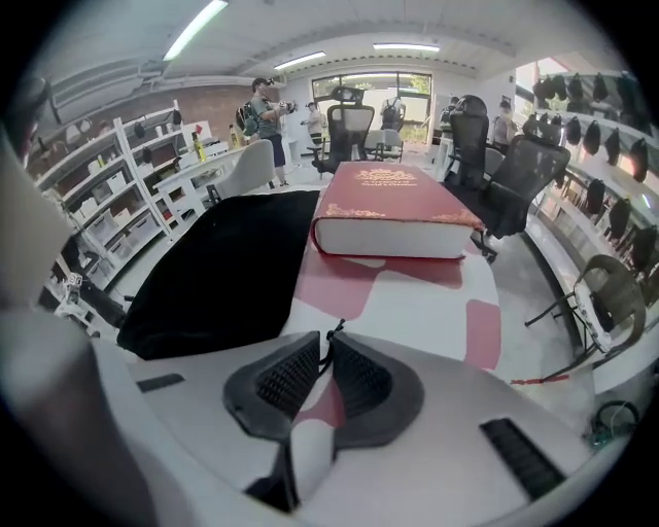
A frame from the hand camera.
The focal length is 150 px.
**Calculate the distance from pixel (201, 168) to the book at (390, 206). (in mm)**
about 1154 millimeters

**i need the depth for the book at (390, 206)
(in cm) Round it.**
about 15 centimeters

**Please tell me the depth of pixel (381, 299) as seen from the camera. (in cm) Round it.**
about 13 centimeters

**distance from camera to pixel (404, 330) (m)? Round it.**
about 0.11 meters

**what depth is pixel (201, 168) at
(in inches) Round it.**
about 29 inches

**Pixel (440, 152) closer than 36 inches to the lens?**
no

